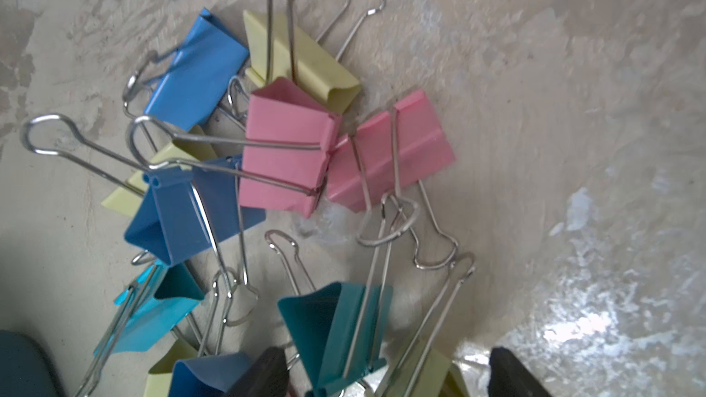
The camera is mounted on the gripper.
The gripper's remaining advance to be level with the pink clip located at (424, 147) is 4.7 cm.
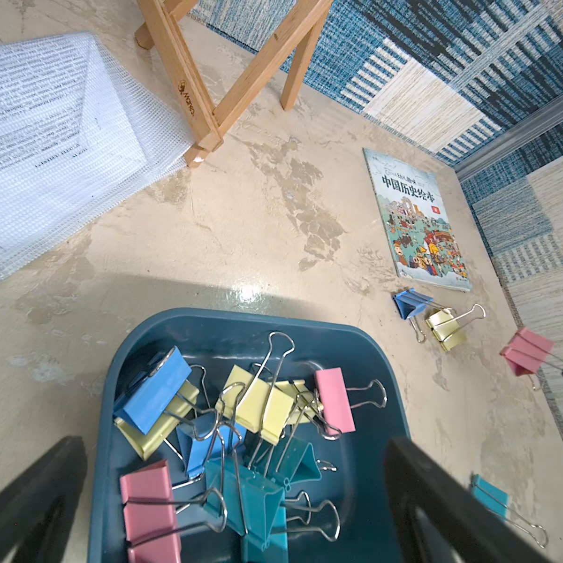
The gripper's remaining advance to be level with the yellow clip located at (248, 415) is 9.4 cm.
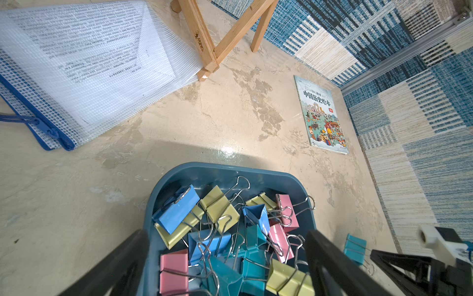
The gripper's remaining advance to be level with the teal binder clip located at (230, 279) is 3.2 cm.
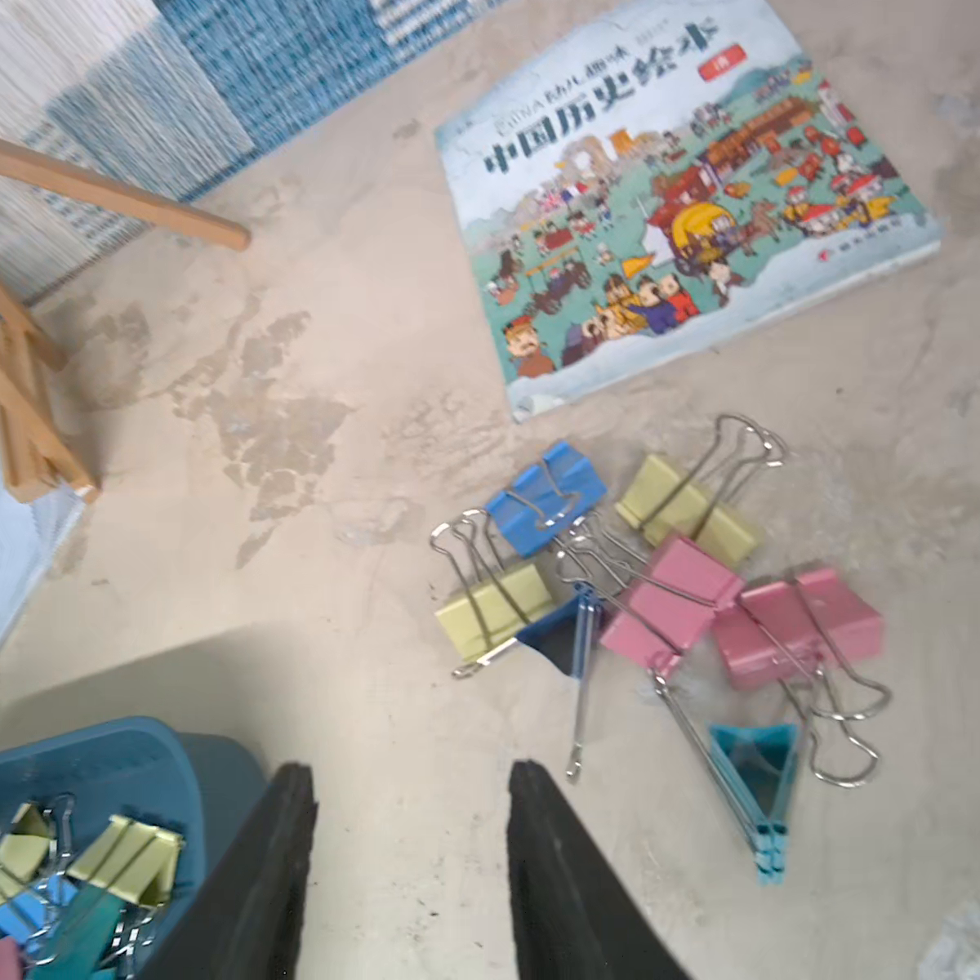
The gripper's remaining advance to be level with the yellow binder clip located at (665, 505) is 14.9 cm.
